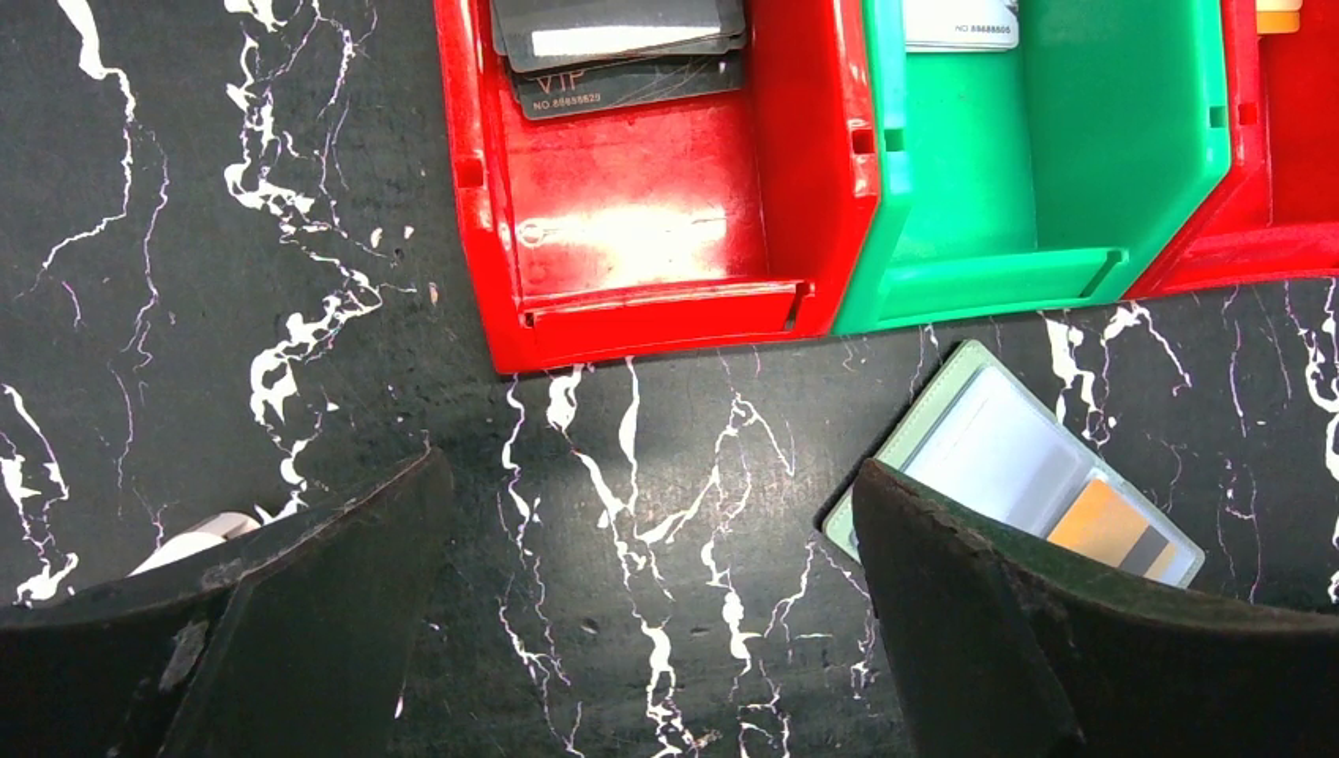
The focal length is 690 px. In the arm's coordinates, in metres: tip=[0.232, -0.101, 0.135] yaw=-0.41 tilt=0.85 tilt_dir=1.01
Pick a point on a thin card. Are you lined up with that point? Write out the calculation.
Thin card: pixel (633, 82)
Spot straight below the gripper: (599, 420)
Gap right in the image ≈ 0.012 m
Gap up in the image ≈ 0.127 m
Image right, in the arm's axes = (cos(yaw), sin(yaw)) = (cos(-0.41), sin(-0.41)) = (0.917, -0.399)
Image up, in the arm's axes = (-sin(yaw), cos(yaw)) = (0.399, 0.917)
Move = gap right · image right + gap up · image up = 0.012 · (0.917, -0.399) + 0.127 · (0.399, 0.917) = (0.062, 0.112) m
New position = tip + move = (0.232, -0.101) + (0.062, 0.112) = (0.294, 0.011) m
Distance to move = √(0.062² + 0.112²) = 0.128 m
Lined up (within 0.02 m)? 0.128 ≥ 0.02, so no
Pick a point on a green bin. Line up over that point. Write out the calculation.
Green bin: pixel (1052, 141)
Spot straight below the gripper: (599, 420)
Gap right in the image ≈ 0.182 m
Gap up in the image ≈ 0.112 m
Image right, in the arm's axes = (cos(yaw), sin(yaw)) = (cos(-0.41), sin(-0.41)) = (0.917, -0.399)
Image up, in the arm's axes = (-sin(yaw), cos(yaw)) = (0.399, 0.917)
Move = gap right · image right + gap up · image up = 0.182 · (0.917, -0.399) + 0.112 · (0.399, 0.917) = (0.212, 0.030) m
New position = tip + move = (0.232, -0.101) + (0.212, 0.030) = (0.444, -0.071) m
Distance to move = √(0.212² + 0.030²) = 0.214 m
Lined up already (within 0.02 m)? 0.214 ≥ 0.02, so no
